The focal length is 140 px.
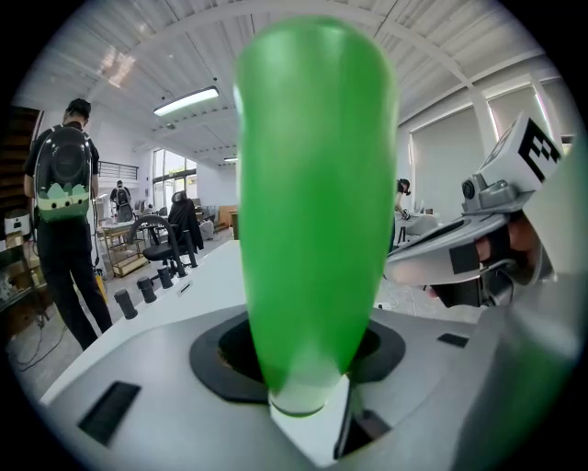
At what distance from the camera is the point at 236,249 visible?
1032 millimetres

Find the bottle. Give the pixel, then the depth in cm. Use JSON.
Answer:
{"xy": [312, 202], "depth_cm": 3.9}

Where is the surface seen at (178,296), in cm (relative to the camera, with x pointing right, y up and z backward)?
(-45.9, -25.0, -42.8)

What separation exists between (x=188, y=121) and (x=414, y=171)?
4.779 m

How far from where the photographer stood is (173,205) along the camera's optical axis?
4.883ft

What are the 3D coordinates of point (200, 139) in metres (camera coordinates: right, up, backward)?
(-2.547, 2.574, -2.917)

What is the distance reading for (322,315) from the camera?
0.149ft

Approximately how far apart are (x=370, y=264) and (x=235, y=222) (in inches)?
98.05

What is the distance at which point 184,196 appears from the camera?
1469 mm

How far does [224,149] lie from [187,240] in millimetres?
4567

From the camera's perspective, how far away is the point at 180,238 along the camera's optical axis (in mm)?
1366

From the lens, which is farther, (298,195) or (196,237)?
(196,237)

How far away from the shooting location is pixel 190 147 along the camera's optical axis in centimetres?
323.0

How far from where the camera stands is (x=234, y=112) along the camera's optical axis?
204.7cm

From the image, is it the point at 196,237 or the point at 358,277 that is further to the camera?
the point at 196,237

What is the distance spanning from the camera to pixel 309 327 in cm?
4.7

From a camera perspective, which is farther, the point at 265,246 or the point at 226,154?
the point at 226,154

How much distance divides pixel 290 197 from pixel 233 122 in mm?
3772
